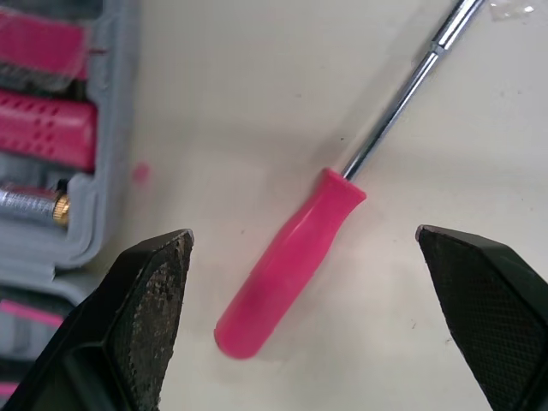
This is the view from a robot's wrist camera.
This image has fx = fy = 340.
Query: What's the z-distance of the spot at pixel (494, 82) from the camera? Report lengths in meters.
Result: approx. 0.126 meters
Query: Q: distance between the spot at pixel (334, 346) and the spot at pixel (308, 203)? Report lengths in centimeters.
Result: approx. 6.8 centimeters
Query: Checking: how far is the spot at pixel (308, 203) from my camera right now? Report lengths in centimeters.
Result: approx. 13.4 centimeters
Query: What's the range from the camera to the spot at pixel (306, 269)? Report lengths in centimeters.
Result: approx. 13.6 centimeters
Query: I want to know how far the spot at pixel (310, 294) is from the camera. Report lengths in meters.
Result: approx. 0.148 meters
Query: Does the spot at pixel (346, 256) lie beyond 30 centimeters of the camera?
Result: nope
